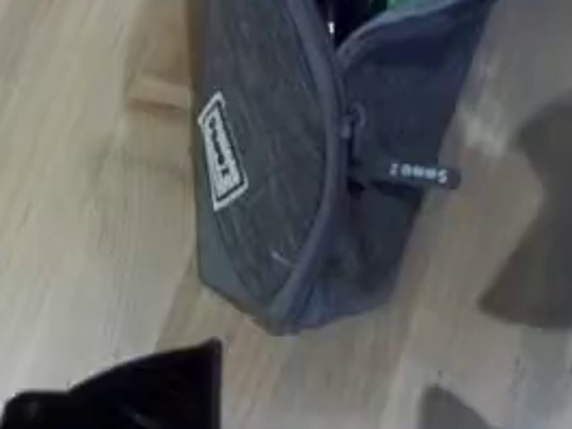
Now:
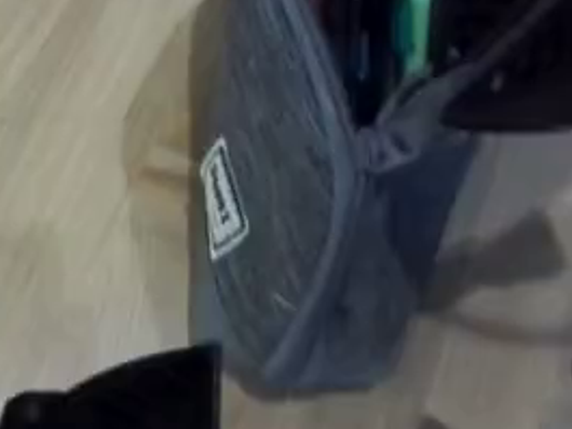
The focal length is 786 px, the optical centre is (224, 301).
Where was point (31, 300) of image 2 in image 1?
[31, 236]
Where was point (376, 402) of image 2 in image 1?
[365, 315]
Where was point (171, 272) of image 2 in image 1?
[164, 201]
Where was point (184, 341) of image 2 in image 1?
[179, 267]
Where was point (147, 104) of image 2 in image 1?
[132, 31]
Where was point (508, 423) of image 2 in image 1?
[493, 328]
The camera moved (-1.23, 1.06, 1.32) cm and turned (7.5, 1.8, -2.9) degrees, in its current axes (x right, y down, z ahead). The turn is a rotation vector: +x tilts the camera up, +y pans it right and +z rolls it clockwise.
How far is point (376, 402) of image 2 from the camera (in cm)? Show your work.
Same point in image 1: (365, 315)
Lens distortion: small
With the camera's turn undone = (365, 315) rotated by (-7.5, -1.8, 2.9) degrees = (338, 425)
Parallax in x = 338 − 376 = -38 px
Pixels from centre = 338 − 224 = 114 px
Depth = (focal length × move right − pixels from centre × move ahead) / parallax = (786 × (-1.23) − 114 × 1.32) / (-38) = (-966.78 − 150.48) / (-38) = -1117.26 / (-38) = 29.4 cm
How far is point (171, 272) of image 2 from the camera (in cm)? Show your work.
Same point in image 1: (164, 201)
Lens distortion: small
With the camera's turn undone = (164, 201) rotated by (-7.5, -1.8, 2.9) degrees = (142, 301)
Parallax in x = 142 − 171 = -29 px
Pixels from centre = 142 − 224 = -82 px
Depth = (focal length × move right − pixels from centre × move ahead) / parallax = (786 × (-1.23) − (-82) × 1.32) / (-29) = (-966.78 − (-108.24)) / (-29) = -858.54 / (-29) = 29.6 cm
